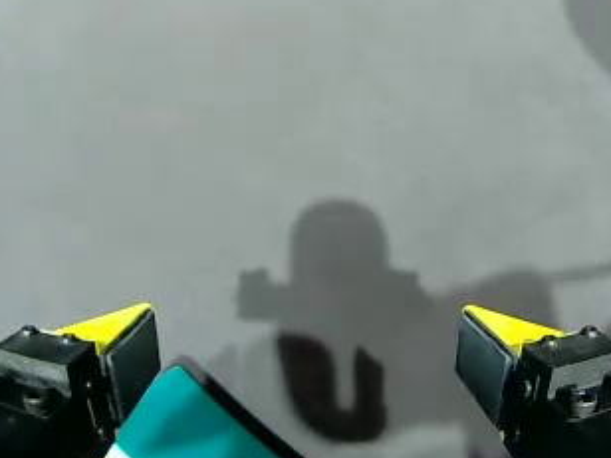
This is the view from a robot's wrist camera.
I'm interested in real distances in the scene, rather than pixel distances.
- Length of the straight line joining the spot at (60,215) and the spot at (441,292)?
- 31.4 centimeters
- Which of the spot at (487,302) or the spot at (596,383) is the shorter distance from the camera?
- The spot at (596,383)
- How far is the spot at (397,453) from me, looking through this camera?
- 29.1 centimeters
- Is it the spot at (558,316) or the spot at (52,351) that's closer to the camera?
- The spot at (52,351)
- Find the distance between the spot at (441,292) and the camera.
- 30.4 centimeters
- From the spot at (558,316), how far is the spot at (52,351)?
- 34.8 centimeters
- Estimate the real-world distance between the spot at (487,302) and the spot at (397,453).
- 13.8 centimeters
